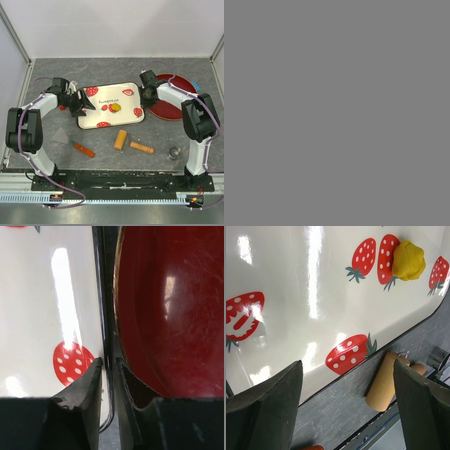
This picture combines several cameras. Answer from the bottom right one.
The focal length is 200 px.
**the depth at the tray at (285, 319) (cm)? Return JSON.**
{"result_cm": 16.8}

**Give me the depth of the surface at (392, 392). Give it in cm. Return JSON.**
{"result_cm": 31.9}

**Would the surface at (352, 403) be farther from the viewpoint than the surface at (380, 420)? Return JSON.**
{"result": false}

